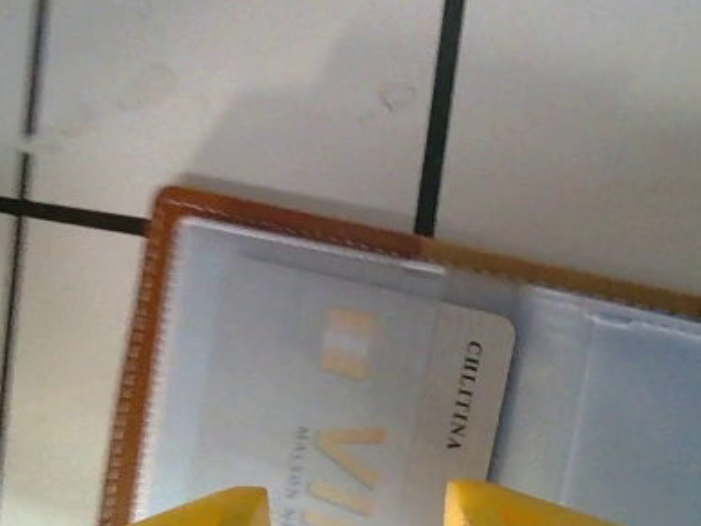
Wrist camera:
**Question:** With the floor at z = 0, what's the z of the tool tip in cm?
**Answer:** 3.5 cm.

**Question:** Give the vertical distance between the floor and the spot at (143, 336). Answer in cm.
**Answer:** 0.0 cm.

